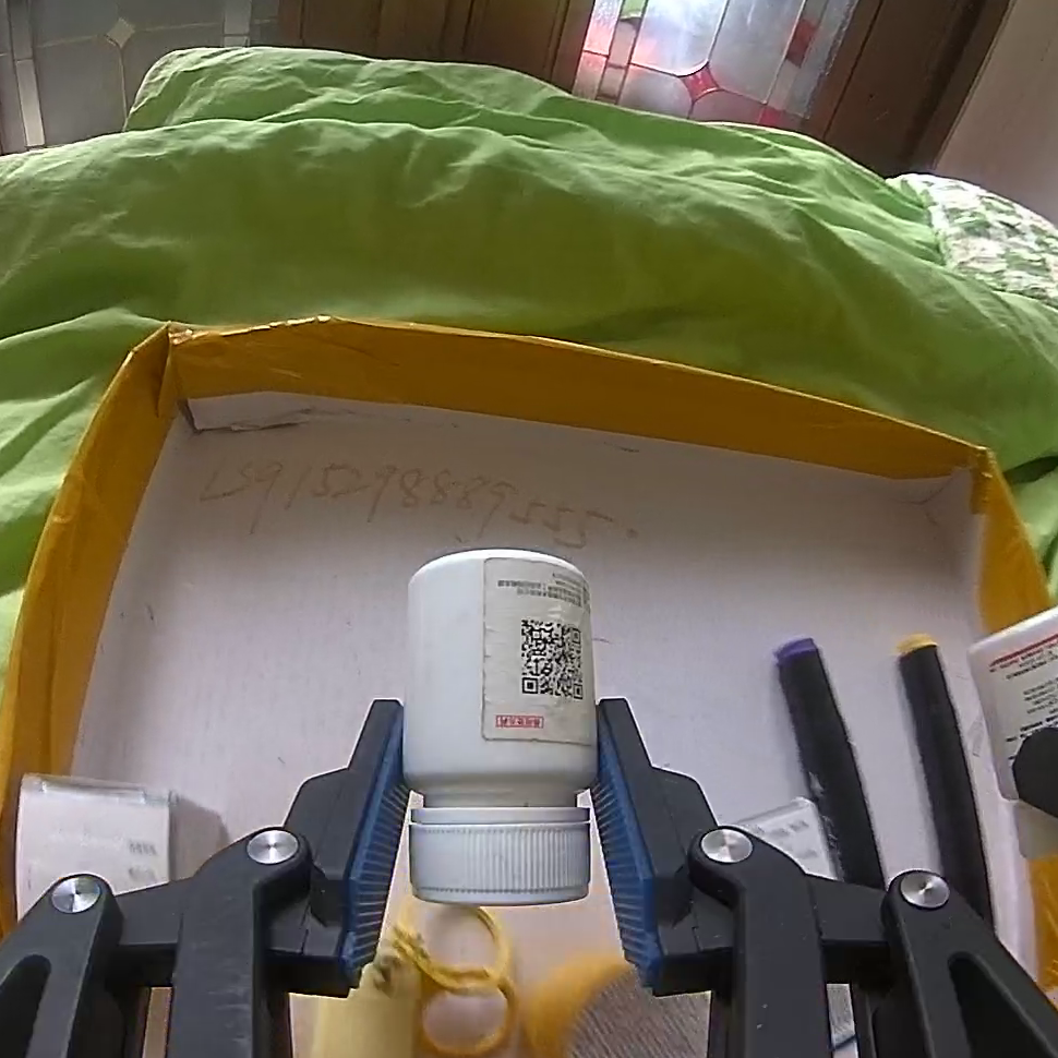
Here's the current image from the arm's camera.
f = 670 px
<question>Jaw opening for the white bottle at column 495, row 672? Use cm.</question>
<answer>around 3 cm</answer>
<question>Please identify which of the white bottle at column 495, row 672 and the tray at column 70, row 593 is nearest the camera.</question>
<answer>the white bottle</answer>
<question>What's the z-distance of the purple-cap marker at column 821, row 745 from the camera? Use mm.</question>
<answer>around 176 mm</answer>
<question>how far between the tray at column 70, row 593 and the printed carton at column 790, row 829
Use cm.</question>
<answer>around 18 cm</answer>
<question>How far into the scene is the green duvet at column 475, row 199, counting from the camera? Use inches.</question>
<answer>around 9 in</answer>
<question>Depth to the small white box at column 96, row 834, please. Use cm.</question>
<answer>around 10 cm</answer>
